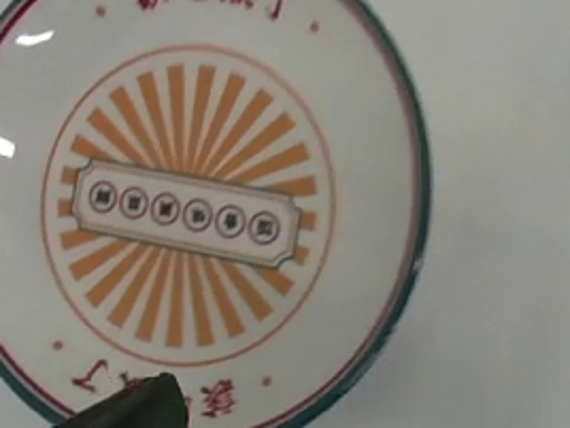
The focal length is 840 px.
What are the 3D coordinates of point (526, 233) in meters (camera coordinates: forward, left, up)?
(0.293, -0.087, -0.007)

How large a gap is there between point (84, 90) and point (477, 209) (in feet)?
0.542

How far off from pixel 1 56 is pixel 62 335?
112mm

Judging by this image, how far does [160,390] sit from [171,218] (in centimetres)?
19.9

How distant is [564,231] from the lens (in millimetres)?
287

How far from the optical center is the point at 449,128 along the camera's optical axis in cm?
30.7

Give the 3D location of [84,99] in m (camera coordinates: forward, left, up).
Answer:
(0.357, 0.078, 0.045)

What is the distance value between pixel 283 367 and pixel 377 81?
110mm

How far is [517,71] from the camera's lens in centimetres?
29.9

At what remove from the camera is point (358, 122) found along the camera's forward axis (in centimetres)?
31.1

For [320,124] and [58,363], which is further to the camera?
[58,363]

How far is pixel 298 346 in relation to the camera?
31.4 cm

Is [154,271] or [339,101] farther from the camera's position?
[154,271]

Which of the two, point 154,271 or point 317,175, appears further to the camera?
point 154,271

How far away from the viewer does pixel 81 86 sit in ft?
1.171

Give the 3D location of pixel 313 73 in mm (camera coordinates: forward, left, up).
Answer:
(320, -12, 52)

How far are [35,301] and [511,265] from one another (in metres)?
0.190

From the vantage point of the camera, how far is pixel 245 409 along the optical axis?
313mm

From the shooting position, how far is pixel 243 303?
0.327m

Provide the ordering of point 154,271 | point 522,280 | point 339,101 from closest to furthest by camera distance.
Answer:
point 522,280 → point 339,101 → point 154,271

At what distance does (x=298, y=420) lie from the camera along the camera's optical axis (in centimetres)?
29.8

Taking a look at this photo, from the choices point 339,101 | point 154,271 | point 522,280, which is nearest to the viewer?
point 522,280

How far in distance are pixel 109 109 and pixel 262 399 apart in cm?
13.1
